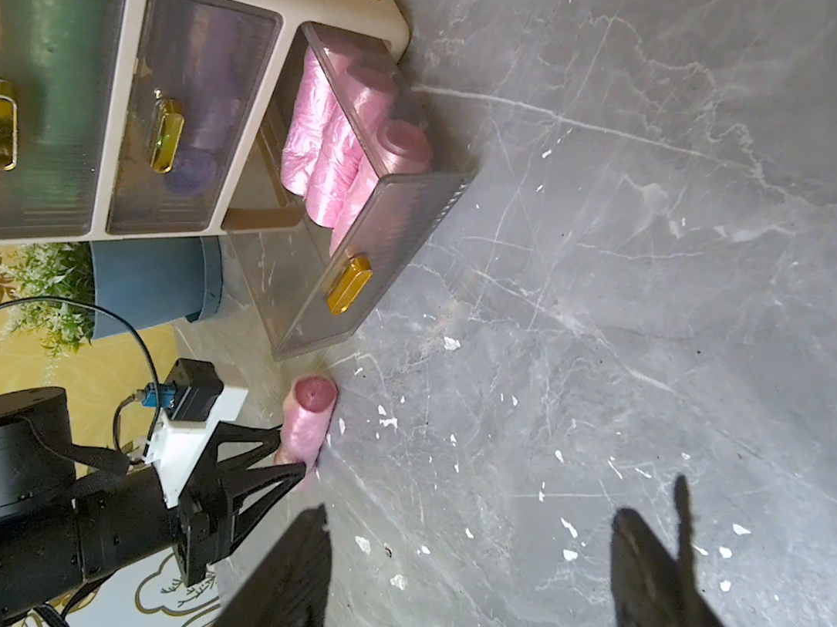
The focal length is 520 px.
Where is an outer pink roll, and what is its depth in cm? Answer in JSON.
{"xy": [314, 390], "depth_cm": 43.1}
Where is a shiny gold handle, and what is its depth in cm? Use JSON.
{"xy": [170, 114], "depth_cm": 30.1}
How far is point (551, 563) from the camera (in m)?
0.287
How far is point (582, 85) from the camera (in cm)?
25.9
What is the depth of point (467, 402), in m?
0.330
